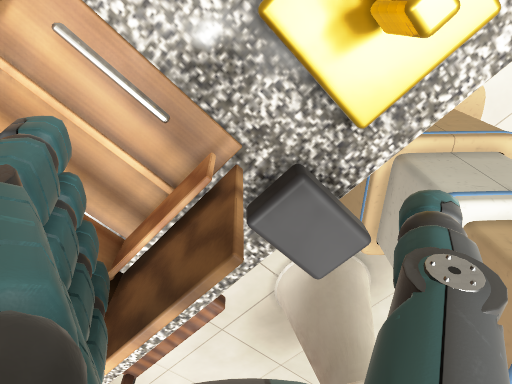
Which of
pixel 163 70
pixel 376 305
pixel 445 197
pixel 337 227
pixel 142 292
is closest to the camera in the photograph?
pixel 445 197

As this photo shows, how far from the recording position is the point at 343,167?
12.36 inches

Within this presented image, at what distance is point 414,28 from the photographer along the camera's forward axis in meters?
0.177

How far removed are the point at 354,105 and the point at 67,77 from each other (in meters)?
0.234

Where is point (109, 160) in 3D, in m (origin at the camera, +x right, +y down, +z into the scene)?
(-0.135, -0.029, 0.298)

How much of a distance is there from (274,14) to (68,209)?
0.187 m

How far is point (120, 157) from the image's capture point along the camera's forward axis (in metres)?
0.292

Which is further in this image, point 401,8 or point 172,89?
point 172,89

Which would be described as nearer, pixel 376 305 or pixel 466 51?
pixel 466 51

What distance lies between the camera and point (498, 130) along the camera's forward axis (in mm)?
749

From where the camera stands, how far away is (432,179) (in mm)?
611

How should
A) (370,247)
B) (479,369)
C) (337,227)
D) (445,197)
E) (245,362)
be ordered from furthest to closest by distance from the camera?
(245,362)
(370,247)
(337,227)
(445,197)
(479,369)

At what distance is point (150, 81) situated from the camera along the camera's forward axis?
26.6 cm

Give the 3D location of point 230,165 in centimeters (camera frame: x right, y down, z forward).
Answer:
(-2.4, -2.5, 30.8)

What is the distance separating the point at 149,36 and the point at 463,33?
9.38 inches

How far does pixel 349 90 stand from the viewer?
257 millimetres

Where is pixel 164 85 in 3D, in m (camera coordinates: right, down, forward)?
(-0.076, -0.088, 0.268)

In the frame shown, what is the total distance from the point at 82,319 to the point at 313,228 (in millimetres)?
216

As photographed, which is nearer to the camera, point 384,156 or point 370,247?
point 384,156

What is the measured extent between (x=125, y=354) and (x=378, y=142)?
264mm

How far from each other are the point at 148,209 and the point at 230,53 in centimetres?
16.9

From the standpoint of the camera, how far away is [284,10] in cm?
22.9

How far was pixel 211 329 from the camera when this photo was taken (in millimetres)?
1671
